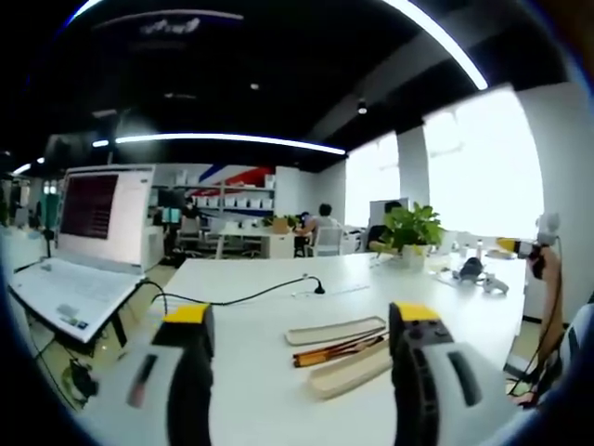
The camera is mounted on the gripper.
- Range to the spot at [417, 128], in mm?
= 2440
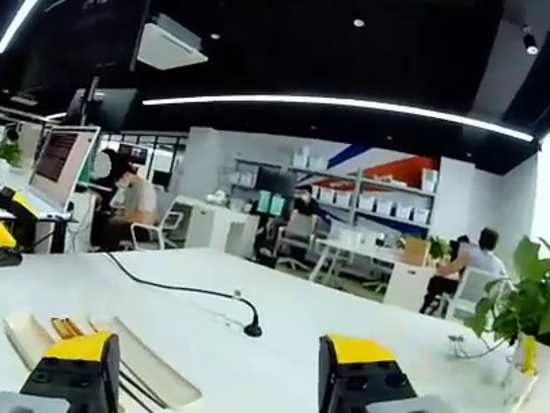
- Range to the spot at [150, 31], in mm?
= 2454
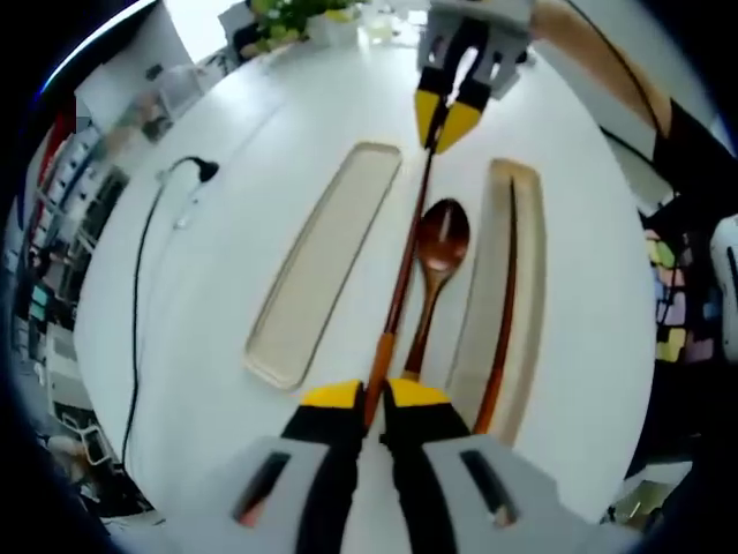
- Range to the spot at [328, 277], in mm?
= 182
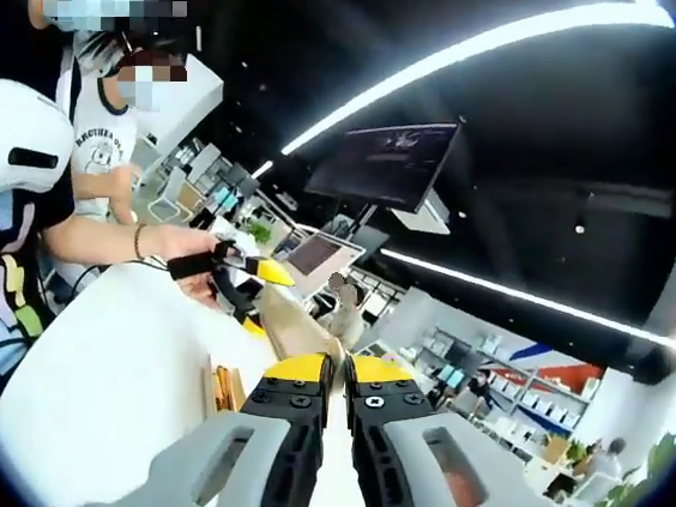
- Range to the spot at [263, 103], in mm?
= 3964
